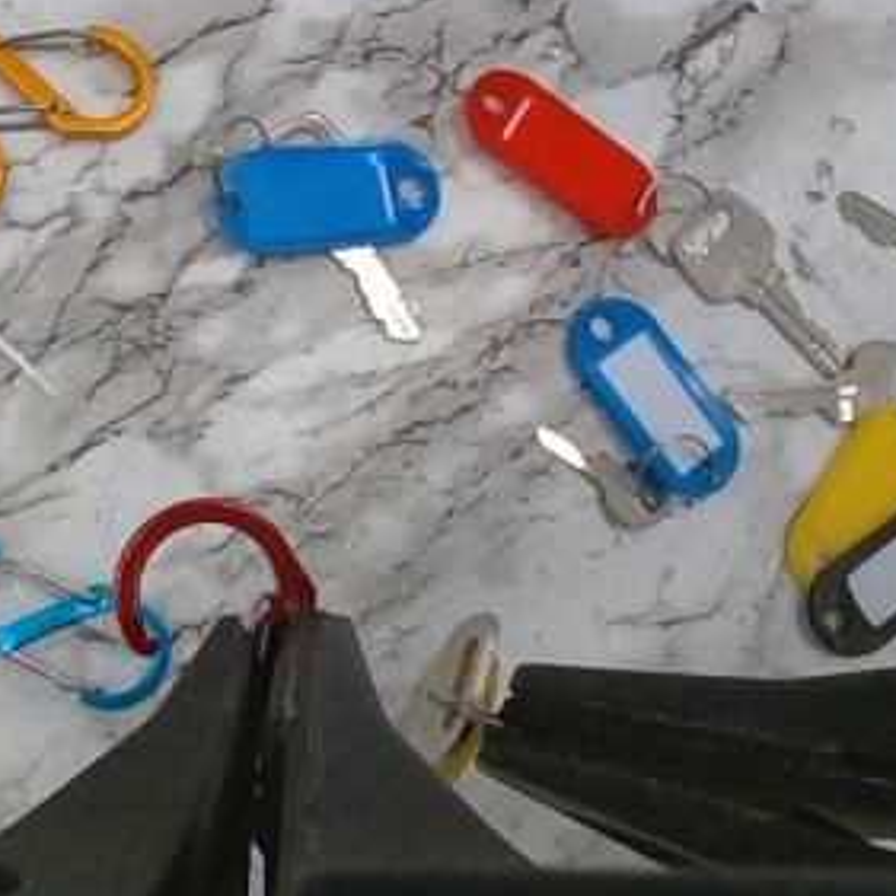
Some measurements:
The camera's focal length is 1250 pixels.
In the picture, is the red key tag at column 521, row 119 further left or further right than the small metal key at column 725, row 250? Answer: left
Compared to the red key tag at column 521, row 119, is the blue key tag at column 677, row 425 more to the left or to the right in this photo? Answer: right
In the camera image, is the blue key tag at column 677, row 425 up or down from the small metal key? Answer: down
The red key tag at column 521, row 119 is the goal: which vertical direction on screen gets the blue key tag at column 677, row 425 there? Answer: up
